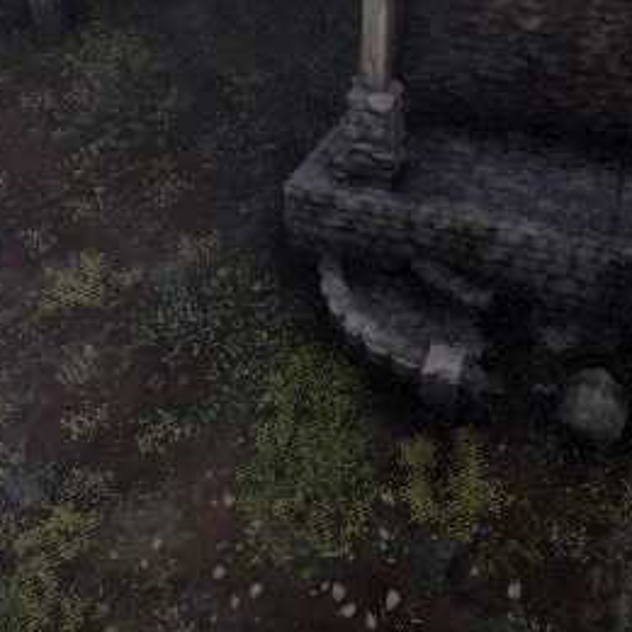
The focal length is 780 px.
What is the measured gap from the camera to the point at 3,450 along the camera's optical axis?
29.8 feet

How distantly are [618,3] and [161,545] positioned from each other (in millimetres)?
7964

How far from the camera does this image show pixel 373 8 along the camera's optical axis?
8.24m

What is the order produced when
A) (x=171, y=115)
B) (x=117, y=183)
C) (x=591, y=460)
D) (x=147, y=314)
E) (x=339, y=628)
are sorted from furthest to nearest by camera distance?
1. (x=171, y=115)
2. (x=117, y=183)
3. (x=147, y=314)
4. (x=591, y=460)
5. (x=339, y=628)

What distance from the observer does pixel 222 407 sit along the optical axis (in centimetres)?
923

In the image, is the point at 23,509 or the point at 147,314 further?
the point at 147,314

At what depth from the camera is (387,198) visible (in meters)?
9.30

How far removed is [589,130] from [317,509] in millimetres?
6120

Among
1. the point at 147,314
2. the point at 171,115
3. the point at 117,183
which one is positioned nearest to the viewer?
the point at 147,314

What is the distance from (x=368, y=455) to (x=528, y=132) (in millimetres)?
5100

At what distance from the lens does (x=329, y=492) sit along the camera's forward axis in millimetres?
8063

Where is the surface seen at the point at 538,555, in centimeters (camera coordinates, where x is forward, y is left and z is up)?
(779, -222, -230)

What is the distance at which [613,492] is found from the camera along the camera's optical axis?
803cm

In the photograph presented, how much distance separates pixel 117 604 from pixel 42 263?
4.45 meters

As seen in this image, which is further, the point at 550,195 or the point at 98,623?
the point at 550,195

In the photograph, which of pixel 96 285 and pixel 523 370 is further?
pixel 96 285

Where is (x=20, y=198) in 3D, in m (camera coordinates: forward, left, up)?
(11.15, 3.71, 1.65)

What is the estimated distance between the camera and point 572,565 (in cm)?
777

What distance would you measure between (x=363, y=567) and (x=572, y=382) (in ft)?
9.68

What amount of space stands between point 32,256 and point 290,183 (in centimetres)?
343

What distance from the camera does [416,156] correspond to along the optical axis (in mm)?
10209

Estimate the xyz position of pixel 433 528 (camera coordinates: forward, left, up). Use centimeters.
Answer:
(815, -125, -207)

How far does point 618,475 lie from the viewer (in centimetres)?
822
